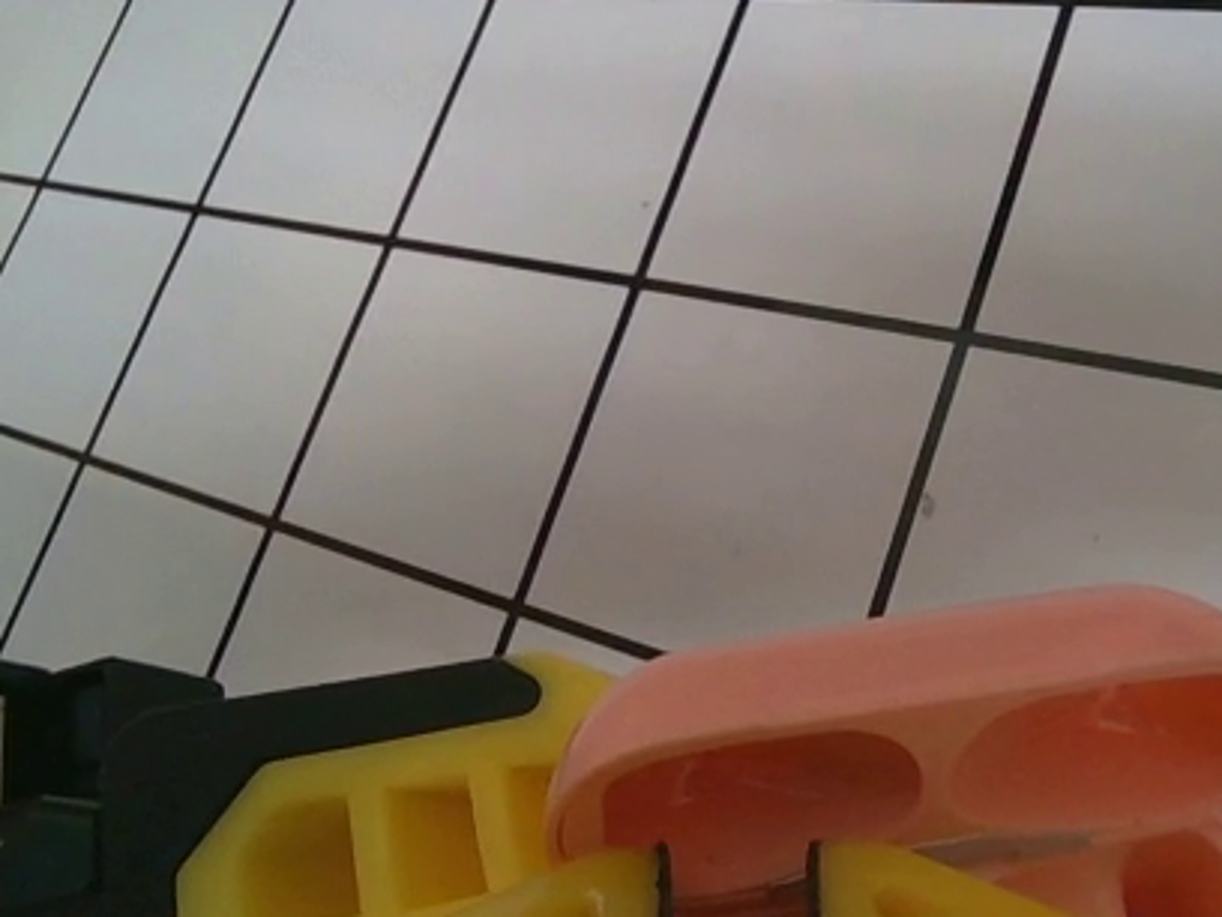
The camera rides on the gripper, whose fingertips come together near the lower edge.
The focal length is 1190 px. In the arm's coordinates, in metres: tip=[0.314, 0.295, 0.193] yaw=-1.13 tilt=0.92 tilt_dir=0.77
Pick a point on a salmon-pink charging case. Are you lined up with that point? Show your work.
Salmon-pink charging case: at (1064, 744)
Going straight down, the gripper lands at: (741, 910)
Offset right in the image ≈ 0.026 m
Offset up in the image ≈ 0.012 m
Image right, in the arm's axes = (cos(yaw), sin(yaw)) = (cos(-1.13), sin(-1.13)) = (0.427, -0.904)
Image up, in the arm's axes = (-sin(yaw), cos(yaw)) = (0.904, 0.427)
Move = offset right × image right + offset up × image up = 0.026 × (0.427, -0.904) + 0.012 × (0.904, 0.427) = (0.022, -0.018) m
New position = tip + move = (0.314, 0.295) + (0.022, -0.018) = (0.336, 0.277) m
Distance to move = √(0.022² + (-0.018)²) = 0.028 m
Lined up (within 0.02 m)? 0.028 ≥ 0.02, so no
